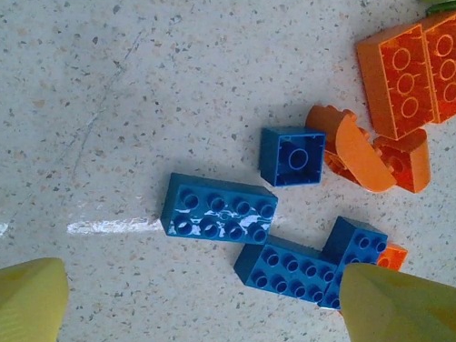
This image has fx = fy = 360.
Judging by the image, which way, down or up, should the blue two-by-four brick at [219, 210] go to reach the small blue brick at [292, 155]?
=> Up.
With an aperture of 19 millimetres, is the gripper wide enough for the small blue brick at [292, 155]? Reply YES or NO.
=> NO.
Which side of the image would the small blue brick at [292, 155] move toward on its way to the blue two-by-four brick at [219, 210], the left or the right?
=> Left.
